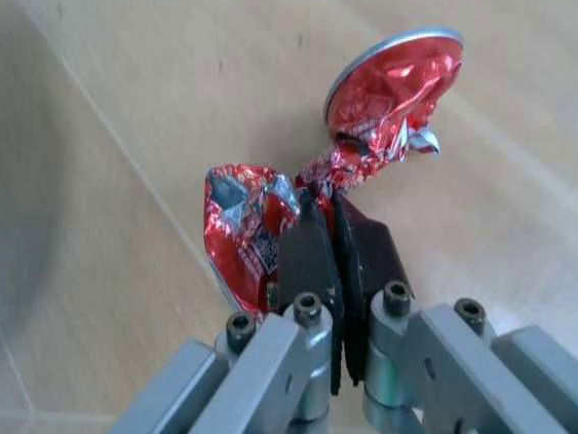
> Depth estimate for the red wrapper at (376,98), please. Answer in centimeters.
Roughly 12.8 cm.
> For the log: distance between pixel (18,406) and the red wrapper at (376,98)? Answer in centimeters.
Roughly 27.9 cm.
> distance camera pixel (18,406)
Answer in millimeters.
Roughly 231 mm.
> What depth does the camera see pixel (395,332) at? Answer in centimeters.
Roughly 8.8 cm.
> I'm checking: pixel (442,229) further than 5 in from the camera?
Yep.
